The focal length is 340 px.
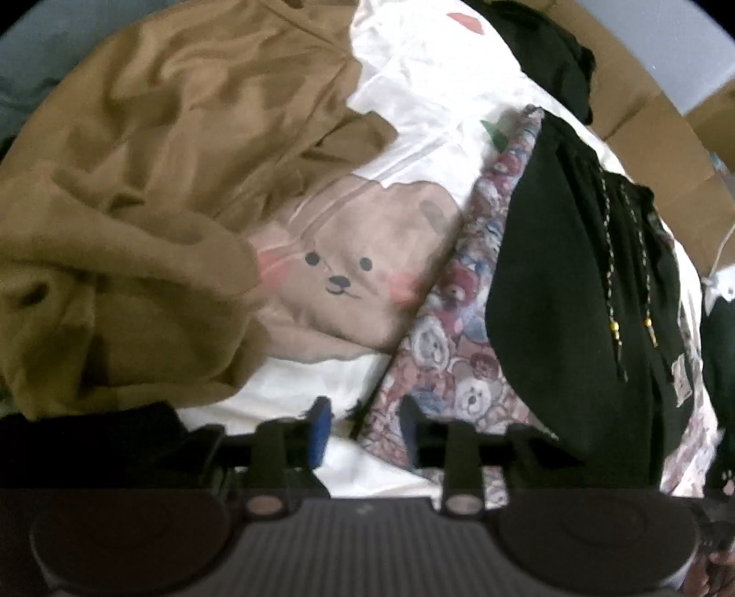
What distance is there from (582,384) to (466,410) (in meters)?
0.152

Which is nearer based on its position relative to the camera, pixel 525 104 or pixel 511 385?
pixel 511 385

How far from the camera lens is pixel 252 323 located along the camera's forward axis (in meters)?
0.219

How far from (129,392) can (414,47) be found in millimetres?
471

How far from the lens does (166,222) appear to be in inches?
4.48

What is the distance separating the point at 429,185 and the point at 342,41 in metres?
0.200

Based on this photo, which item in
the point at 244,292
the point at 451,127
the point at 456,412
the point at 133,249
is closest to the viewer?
the point at 133,249

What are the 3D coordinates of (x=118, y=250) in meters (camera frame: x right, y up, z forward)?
(-0.081, 0.024, 0.088)

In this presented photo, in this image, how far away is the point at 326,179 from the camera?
0.264 metres

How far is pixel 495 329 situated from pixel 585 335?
13.0cm

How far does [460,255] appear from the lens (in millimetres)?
275

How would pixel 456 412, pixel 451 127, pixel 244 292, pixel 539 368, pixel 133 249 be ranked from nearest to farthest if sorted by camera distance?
pixel 133 249, pixel 244 292, pixel 456 412, pixel 539 368, pixel 451 127

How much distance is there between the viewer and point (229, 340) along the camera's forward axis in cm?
13.5

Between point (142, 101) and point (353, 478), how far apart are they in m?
0.309

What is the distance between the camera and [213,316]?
0.396ft

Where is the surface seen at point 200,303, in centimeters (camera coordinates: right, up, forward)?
(-6.0, 0.7, 11.5)

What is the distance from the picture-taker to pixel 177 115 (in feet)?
0.569

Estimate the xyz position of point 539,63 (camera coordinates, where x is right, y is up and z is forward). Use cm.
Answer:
(32.8, 48.5, 42.9)

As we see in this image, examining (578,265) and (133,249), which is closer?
(133,249)

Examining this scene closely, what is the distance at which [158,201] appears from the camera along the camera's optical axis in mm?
183

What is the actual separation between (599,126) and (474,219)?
1.990ft

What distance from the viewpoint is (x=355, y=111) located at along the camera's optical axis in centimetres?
28.7

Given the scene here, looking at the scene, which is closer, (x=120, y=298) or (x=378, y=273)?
(x=120, y=298)
